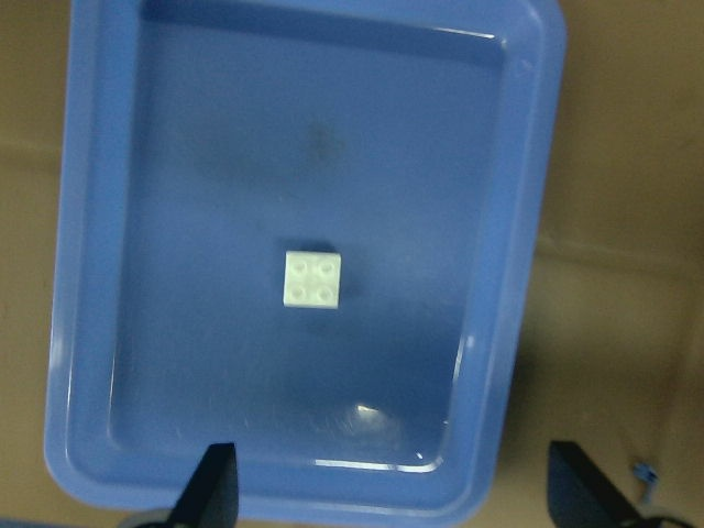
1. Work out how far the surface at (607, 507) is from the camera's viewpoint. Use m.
0.112 m
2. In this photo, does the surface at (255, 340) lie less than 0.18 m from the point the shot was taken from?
nope
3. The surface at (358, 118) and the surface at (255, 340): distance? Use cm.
15.4 cm
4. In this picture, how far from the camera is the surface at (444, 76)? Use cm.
31.6 cm
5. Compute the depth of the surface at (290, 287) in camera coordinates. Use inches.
11.9 in
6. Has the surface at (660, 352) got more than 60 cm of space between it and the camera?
nope
